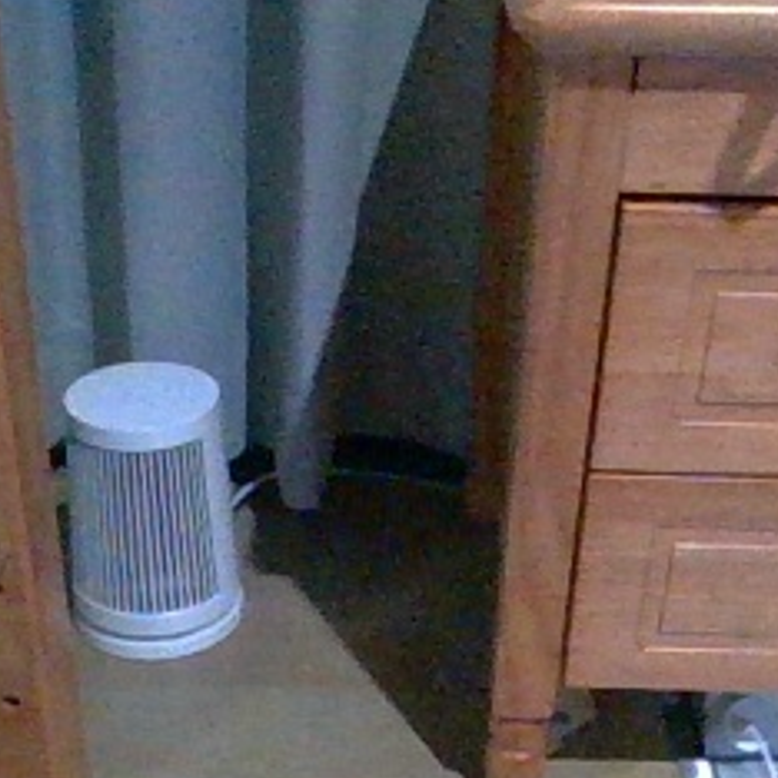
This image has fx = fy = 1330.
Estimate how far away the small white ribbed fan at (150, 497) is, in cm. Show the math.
Physical span ≈ 21.4 cm
Edge pixels: (140, 363), (162, 658)
Span in the image = √((162 - 140)² + (658 - 363)²) = 296 px
Distance from the camera = focal length · physical span / span in the image = 1330 · 21.4 / 296 = 96.2 cm
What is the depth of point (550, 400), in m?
0.70
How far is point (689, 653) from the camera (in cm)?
79.5
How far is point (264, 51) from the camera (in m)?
0.94
